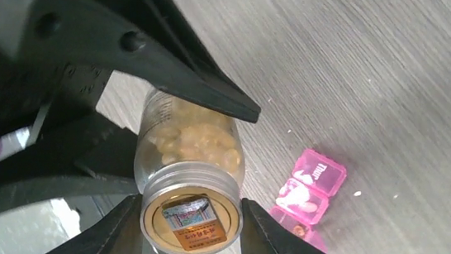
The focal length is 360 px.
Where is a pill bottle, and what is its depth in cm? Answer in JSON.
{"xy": [189, 156], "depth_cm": 14.0}
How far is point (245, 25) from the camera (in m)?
0.339
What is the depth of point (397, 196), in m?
0.293
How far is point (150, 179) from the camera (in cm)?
13.7
